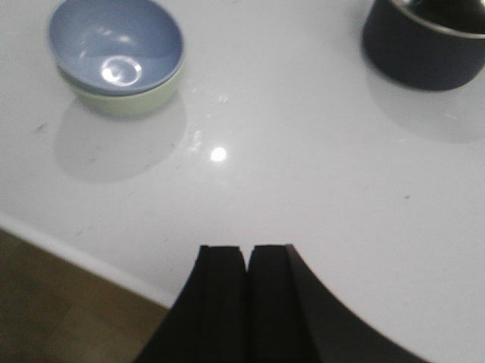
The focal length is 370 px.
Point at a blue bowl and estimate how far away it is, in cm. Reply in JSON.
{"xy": [115, 47], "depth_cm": 44.0}
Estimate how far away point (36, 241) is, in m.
0.349
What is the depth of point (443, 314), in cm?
33.6
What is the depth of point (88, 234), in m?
0.353
